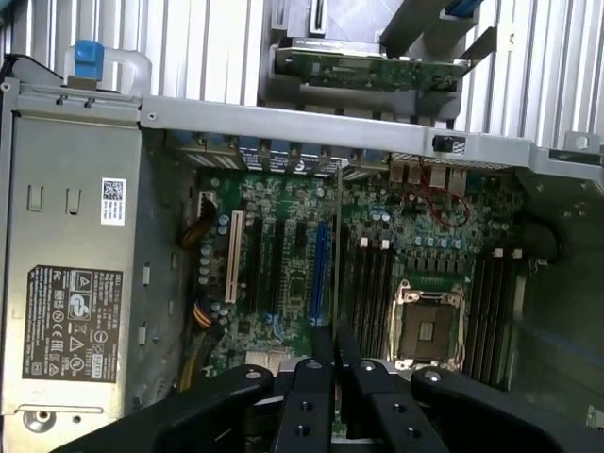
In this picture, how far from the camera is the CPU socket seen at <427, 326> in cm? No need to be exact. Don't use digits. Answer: Thirty-eight centimetres
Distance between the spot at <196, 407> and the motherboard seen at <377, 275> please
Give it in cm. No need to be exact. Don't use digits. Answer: Thirty centimetres
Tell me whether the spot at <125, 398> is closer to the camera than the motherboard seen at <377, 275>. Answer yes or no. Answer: Yes
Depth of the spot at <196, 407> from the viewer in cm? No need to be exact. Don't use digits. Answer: Eight centimetres
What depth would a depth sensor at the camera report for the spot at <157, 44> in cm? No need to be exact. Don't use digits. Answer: Thirty-six centimetres
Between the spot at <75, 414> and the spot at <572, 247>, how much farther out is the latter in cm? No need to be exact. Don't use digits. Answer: Eleven centimetres
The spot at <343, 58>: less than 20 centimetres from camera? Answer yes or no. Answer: No
